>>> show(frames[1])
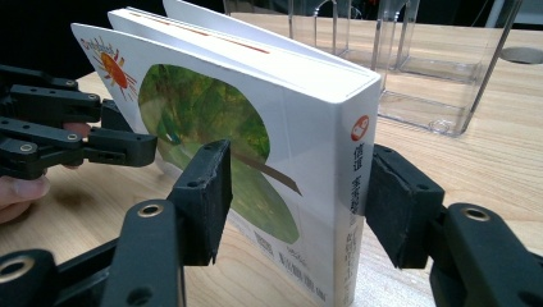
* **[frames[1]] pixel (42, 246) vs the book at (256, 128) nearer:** The book at (256, 128).
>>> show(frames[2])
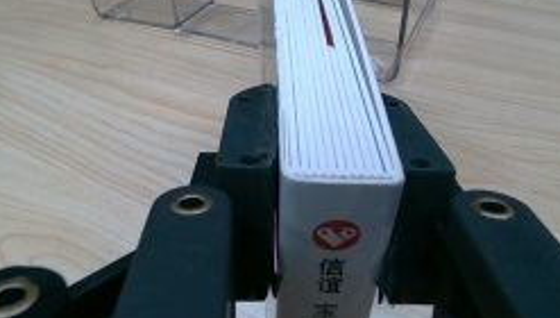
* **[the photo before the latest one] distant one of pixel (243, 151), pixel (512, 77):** Pixel (512, 77).
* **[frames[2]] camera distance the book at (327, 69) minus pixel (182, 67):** -22.9 cm.
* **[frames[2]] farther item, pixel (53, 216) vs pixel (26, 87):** Pixel (26, 87).
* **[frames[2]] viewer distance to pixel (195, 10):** 35.2 cm.
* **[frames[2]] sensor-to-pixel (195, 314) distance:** 5.4 cm.
